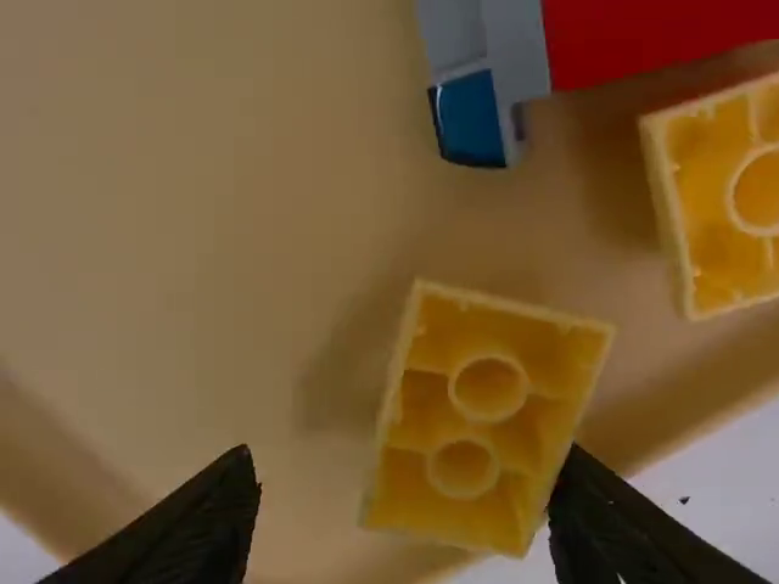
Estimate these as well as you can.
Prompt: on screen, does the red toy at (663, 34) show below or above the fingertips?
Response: Above

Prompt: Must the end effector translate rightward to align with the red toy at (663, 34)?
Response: Yep

